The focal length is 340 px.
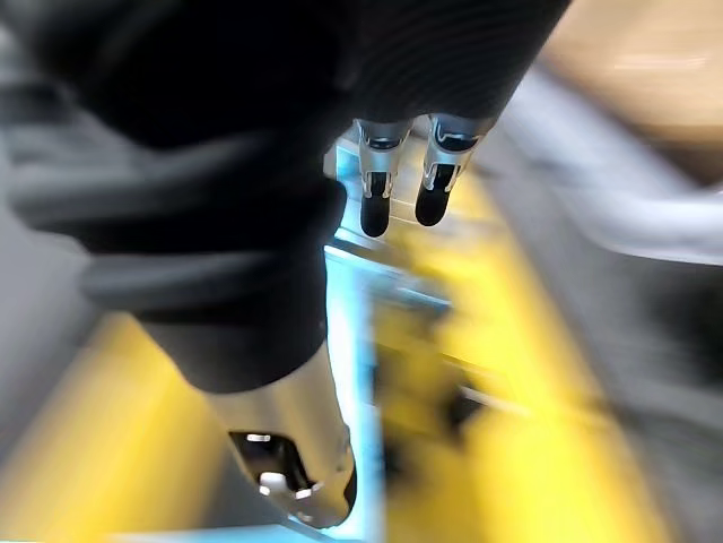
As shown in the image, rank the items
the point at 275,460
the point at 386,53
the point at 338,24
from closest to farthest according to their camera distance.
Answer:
1. the point at 338,24
2. the point at 386,53
3. the point at 275,460

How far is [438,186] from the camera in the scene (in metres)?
0.162

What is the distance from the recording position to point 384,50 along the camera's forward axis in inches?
2.66

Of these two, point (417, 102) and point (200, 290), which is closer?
point (200, 290)

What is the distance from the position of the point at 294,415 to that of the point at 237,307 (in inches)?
1.70

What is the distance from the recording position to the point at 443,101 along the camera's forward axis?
0.082 meters

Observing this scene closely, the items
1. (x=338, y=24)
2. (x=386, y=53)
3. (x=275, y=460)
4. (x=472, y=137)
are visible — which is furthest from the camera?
(x=472, y=137)

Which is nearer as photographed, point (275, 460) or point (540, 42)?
point (540, 42)

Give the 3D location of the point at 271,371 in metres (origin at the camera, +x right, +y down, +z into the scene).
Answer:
(-0.020, 0.021, 0.084)

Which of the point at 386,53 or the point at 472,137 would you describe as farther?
the point at 472,137

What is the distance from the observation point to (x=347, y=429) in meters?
0.126

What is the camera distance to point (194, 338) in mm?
73

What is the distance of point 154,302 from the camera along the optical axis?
2.42 inches

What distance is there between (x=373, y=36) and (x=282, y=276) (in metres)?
0.048

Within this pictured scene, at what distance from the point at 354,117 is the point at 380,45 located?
0.054ft

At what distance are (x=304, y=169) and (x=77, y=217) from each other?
3.5 centimetres

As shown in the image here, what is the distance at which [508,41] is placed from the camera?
2.61 inches

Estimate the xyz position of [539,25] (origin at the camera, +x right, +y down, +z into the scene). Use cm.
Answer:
(3.6, -5.0, 6.5)

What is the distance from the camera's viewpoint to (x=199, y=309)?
0.212 ft

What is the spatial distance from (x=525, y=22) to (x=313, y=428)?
11.0cm

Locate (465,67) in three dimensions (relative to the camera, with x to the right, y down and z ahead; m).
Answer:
(0.024, -0.046, 0.072)

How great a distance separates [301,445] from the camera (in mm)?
103
